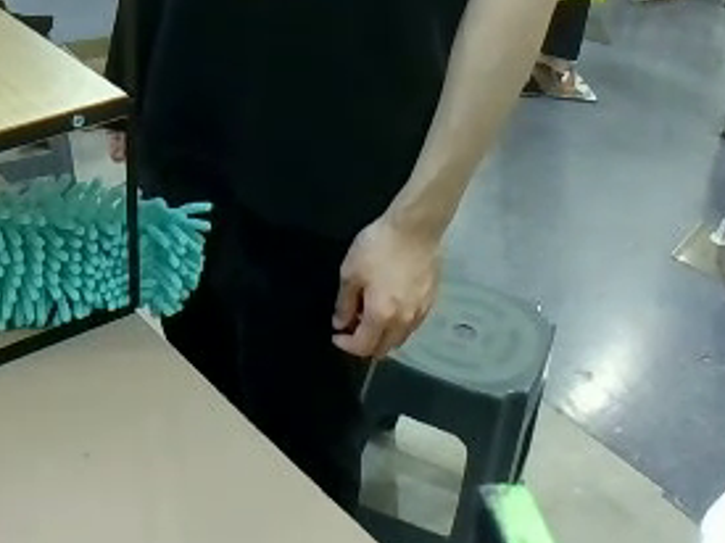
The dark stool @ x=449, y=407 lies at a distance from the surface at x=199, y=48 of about 74.2 centimeters.
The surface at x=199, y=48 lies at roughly 74.1 centimeters from the camera.
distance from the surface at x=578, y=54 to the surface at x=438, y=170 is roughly 296.4 centimeters
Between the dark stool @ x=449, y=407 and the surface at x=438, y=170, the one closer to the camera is the surface at x=438, y=170.
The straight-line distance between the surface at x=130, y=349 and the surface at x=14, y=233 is 10.7 centimeters.
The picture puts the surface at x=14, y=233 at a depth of 58.0 centimeters.
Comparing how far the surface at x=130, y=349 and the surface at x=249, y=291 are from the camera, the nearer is the surface at x=130, y=349.
